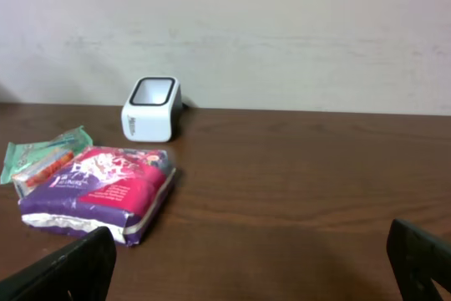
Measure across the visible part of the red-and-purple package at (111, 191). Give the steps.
Actual size ≈ 13.3 cm
Edges: (45, 180), (163, 201)
Size in the image = sqrt((163 - 45)^2 + (201 - 180)^2) = 120 px
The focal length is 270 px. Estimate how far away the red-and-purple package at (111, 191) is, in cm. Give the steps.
Depth = focal length * actual size / size in the image = 270 * 13.3 / 120 = 29.9 cm
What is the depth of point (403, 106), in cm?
57.9
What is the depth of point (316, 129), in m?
0.53
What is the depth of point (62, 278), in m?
0.07
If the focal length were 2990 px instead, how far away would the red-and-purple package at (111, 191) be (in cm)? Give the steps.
Depth = focal length * actual size / size in the image = 2990 * 13.3 / 120 = 331.4 cm
